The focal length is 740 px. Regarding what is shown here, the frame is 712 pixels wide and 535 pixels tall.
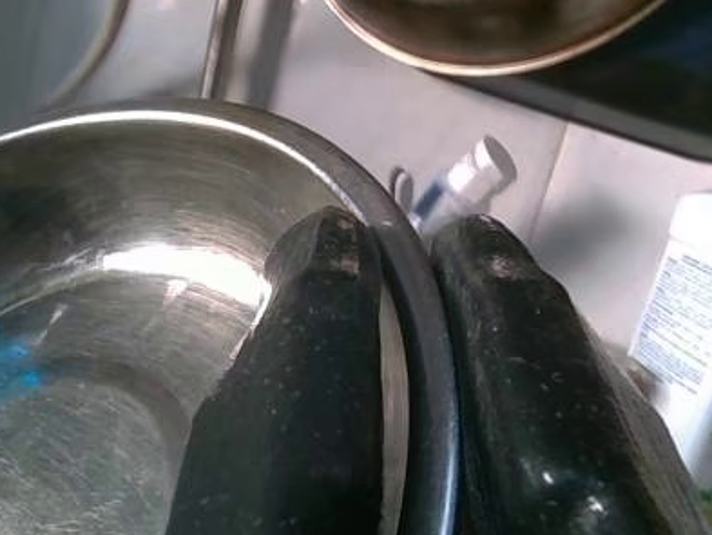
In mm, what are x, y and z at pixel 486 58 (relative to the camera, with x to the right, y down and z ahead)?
(73, -117, 401)

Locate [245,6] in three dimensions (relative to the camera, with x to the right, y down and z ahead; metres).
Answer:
(-0.075, -0.176, 0.474)

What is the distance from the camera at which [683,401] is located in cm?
36.7

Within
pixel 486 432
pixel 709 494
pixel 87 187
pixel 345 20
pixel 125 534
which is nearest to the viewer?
pixel 486 432

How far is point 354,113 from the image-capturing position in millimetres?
476

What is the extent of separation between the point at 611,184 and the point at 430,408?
40.2 centimetres

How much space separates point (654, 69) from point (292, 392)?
375 millimetres

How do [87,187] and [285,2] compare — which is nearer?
[87,187]

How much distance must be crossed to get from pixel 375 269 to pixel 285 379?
0.090ft

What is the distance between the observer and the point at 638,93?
0.391 m

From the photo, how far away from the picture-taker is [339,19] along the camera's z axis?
1.523ft

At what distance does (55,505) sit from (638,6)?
0.342m

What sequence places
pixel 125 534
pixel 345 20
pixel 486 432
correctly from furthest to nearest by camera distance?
pixel 345 20, pixel 125 534, pixel 486 432

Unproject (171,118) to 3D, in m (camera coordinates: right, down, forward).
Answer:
(-0.038, -0.031, 0.147)

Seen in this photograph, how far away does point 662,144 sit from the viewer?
16.76 inches

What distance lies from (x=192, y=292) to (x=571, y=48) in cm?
29.0

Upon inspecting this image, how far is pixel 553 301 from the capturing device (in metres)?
0.076

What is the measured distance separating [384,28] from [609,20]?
0.418 ft

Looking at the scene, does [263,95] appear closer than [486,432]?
No

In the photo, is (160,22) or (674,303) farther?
(160,22)

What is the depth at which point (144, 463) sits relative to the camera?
0.449ft

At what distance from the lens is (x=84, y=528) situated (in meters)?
0.132

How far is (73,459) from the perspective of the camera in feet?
0.467
